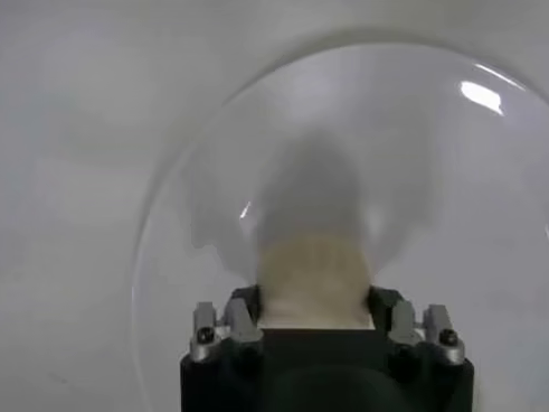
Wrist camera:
Which one is less deep in the scene, pixel (193, 150) or pixel (451, 49)? Pixel (193, 150).
Could you estimate how far pixel (369, 52) is from the camera? Approximately 22.1 centimetres.
From the camera, how far is pixel (111, 74)? Approximately 24.3 centimetres.
What's the distance from my viewpoint to pixel (122, 209)? Approximately 24.1 centimetres.
how far away is pixel (134, 299) from the camera in this shot Approximately 22.1 centimetres.
